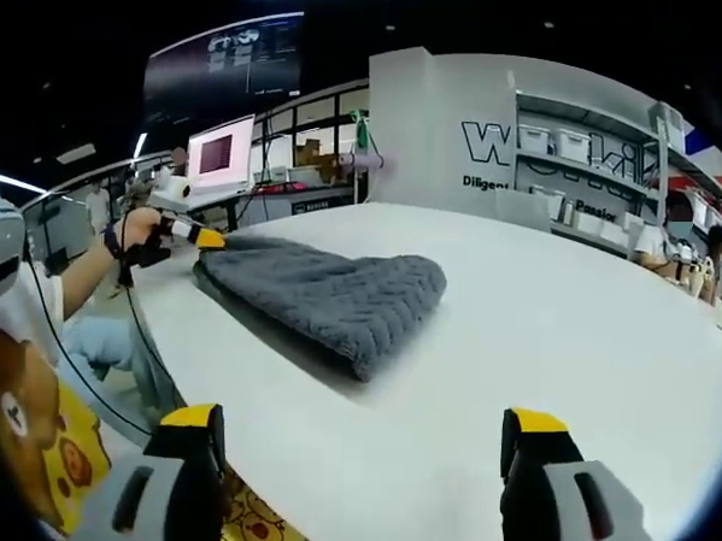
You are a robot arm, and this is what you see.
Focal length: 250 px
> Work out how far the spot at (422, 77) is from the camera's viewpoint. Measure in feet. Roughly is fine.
7 feet
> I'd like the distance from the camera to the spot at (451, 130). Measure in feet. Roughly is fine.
8 feet
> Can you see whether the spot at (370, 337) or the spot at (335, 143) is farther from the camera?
the spot at (335, 143)
